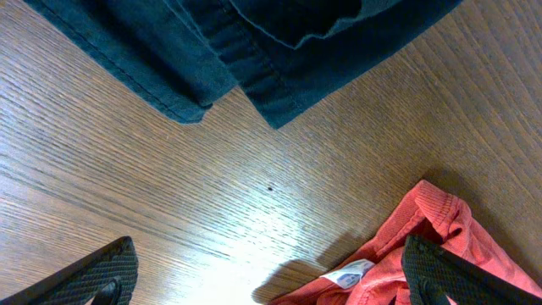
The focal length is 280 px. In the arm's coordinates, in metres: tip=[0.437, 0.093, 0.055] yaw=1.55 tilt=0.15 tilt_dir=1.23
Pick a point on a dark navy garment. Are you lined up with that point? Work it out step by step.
Dark navy garment: pixel (185, 49)
Going straight down, the gripper lands at: (253, 158)
Offset right in the image ≈ -0.024 m
Offset up in the image ≈ 0.062 m
Image right, in the arm's axes = (cos(yaw), sin(yaw)) = (cos(1.55), sin(1.55)) = (0.021, 1.000)
Image up, in the arm's axes = (-sin(yaw), cos(yaw)) = (-1.000, 0.021)
Move = offset right · image right + offset up · image up = -0.024 · (0.021, 1.000) + 0.062 · (-1.000, 0.021) = (-0.063, -0.023) m
New position = tip + move = (0.437, 0.093) + (-0.063, -0.023) = (0.374, 0.070) m
Length of the move = √((-0.063)² + (-0.023)²) = 0.067 m
Lined up (within 0.02 m)? 0.067 ≥ 0.02, so no
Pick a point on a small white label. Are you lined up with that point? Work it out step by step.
Small white label: pixel (345, 276)
Going straight down, the gripper lands at: (253, 158)
Offset right in the image ≈ 0.065 m
Offset up in the image ≈ -0.102 m
Image right, in the arm's axes = (cos(yaw), sin(yaw)) = (cos(1.55), sin(1.55)) = (0.021, 1.000)
Image up, in the arm's axes = (-sin(yaw), cos(yaw)) = (-1.000, 0.021)
Move = offset right · image right + offset up · image up = 0.065 · (0.021, 1.000) + (-0.102) · (-1.000, 0.021) = (0.103, 0.063) m
New position = tip + move = (0.437, 0.093) + (0.103, 0.063) = (0.540, 0.156) m
Length of the move = √(0.103² + 0.063²) = 0.121 m
Lined up (within 0.02 m)? 0.121 ≥ 0.02, so no
